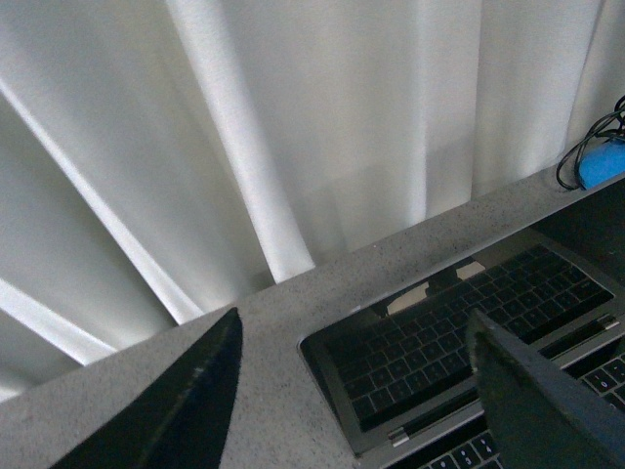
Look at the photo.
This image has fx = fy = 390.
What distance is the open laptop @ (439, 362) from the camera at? It's 36.6 centimetres away.
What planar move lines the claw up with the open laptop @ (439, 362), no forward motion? Jog 11.2 centimetres to the right and 21.3 centimetres down.
